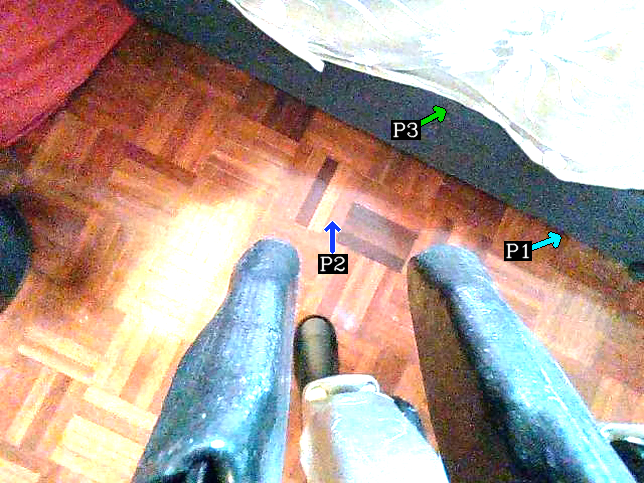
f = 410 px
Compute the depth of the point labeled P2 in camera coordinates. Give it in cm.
70.9 cm.
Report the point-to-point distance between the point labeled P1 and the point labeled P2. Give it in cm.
41.5 cm.
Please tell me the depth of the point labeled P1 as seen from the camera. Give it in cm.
74.4 cm.
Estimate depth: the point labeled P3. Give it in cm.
49.2 cm.
